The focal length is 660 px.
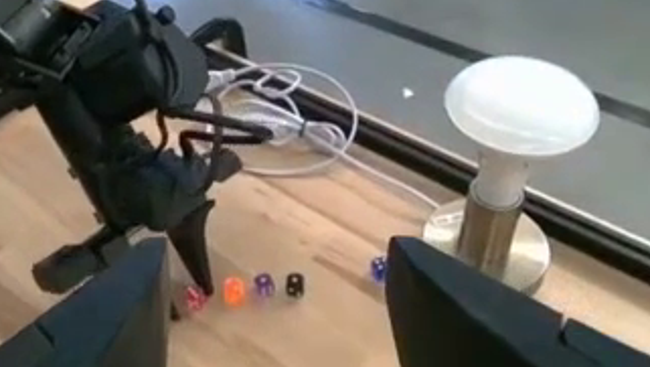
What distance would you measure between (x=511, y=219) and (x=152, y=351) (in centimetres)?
45.6

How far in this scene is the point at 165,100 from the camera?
43.6 centimetres

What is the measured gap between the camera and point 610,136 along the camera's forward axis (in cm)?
193.7

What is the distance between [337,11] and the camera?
2.438 metres

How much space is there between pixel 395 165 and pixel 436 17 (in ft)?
6.075

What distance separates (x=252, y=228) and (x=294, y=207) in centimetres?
4.4

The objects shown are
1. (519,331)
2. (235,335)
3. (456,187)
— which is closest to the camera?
(519,331)

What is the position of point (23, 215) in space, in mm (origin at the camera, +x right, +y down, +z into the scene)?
(-294, 32, 610)

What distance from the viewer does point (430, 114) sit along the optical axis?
202.1cm

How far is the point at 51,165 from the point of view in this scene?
657 millimetres

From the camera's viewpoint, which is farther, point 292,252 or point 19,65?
point 292,252

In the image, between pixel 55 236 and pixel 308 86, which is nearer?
pixel 55 236

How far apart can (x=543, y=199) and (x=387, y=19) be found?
188.3 cm

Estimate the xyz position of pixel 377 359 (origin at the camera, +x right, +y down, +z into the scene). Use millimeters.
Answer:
(37, 130, 508)

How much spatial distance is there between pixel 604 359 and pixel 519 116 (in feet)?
1.268

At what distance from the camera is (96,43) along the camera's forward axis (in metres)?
0.431

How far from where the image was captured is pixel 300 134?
662mm

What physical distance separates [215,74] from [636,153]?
150.0cm

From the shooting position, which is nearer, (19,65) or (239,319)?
(19,65)

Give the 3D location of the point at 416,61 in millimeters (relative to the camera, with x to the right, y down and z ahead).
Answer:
(289, -399, 2200)

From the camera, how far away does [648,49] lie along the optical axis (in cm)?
221.6

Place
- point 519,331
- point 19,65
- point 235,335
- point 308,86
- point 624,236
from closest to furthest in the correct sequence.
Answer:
point 519,331 < point 19,65 < point 235,335 < point 624,236 < point 308,86

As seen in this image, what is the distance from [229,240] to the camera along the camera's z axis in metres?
0.587
